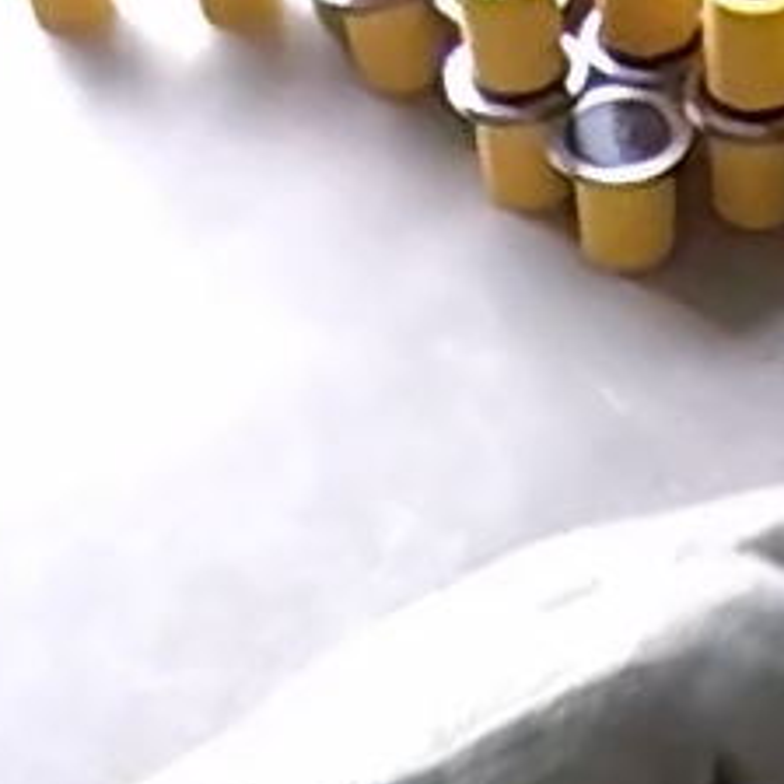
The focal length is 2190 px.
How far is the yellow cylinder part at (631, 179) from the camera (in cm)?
49.2
